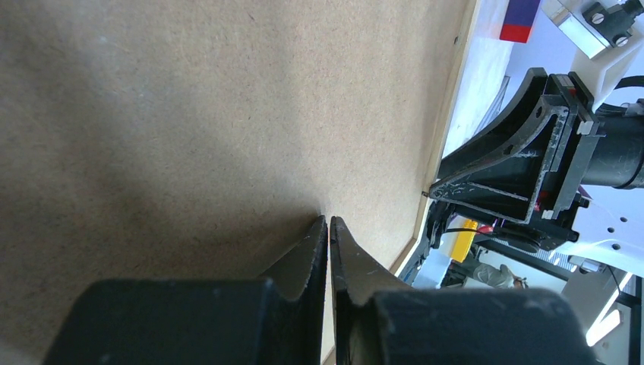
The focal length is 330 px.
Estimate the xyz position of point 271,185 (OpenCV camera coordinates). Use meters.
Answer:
(-0.019, 0.001, 0.112)

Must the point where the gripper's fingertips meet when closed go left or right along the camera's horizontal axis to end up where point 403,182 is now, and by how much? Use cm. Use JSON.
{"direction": "right", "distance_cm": 5.7}

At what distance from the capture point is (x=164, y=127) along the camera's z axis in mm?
73

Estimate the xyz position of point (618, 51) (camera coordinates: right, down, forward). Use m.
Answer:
(0.176, -0.079, 0.196)

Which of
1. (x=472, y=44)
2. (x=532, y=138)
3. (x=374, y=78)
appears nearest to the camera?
(x=374, y=78)

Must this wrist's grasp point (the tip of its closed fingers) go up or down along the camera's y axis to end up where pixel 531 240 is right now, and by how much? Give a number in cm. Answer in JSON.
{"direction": "down", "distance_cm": 5.4}

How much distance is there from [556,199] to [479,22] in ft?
0.562

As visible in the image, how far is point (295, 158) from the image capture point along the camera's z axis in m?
0.118

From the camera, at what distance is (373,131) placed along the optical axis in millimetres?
168

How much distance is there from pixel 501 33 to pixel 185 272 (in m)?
0.462

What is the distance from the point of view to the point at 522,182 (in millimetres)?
253

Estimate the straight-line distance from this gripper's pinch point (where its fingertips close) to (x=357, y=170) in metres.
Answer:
0.035

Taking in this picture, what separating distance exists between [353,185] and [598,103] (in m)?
0.176

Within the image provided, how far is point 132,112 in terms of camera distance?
0.066 m

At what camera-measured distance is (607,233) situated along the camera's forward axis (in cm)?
37.9

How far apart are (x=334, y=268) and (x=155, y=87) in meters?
0.060

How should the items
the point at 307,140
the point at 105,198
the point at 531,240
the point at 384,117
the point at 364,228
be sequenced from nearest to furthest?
1. the point at 105,198
2. the point at 307,140
3. the point at 384,117
4. the point at 364,228
5. the point at 531,240

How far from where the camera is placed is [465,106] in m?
0.373

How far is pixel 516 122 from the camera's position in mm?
267

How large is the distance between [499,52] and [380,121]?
375 millimetres

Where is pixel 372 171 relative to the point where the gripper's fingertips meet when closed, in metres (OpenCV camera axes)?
(0.025, -0.026, 0.036)

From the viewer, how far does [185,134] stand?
0.078m

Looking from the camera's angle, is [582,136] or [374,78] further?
[582,136]

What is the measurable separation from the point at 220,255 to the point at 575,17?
0.780 feet

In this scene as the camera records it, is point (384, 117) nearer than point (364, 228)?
Yes

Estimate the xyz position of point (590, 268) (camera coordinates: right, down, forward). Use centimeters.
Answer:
(69.9, 22.7, 86.1)

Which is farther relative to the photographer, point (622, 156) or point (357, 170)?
point (622, 156)
